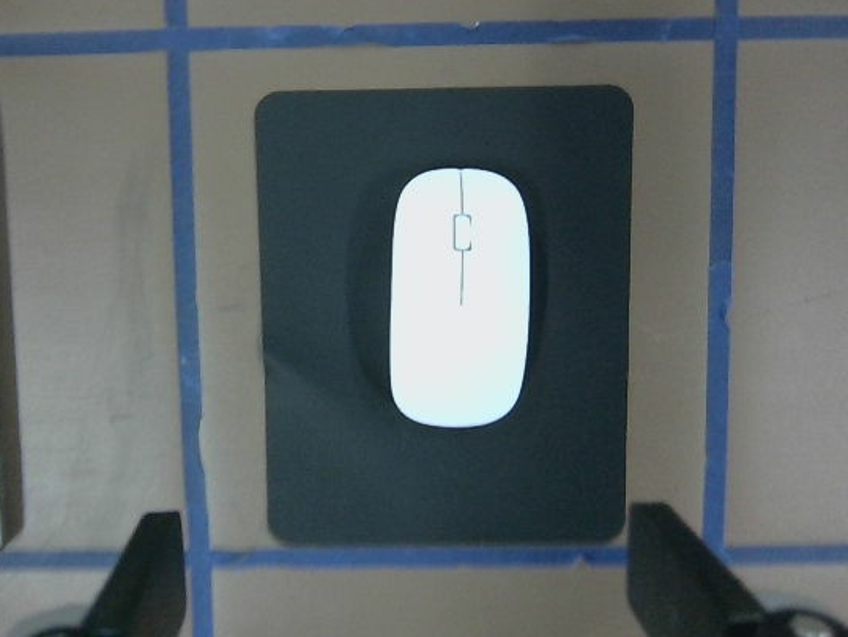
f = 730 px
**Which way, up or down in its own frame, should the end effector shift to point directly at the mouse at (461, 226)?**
up

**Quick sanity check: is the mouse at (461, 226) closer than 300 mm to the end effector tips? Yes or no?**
yes

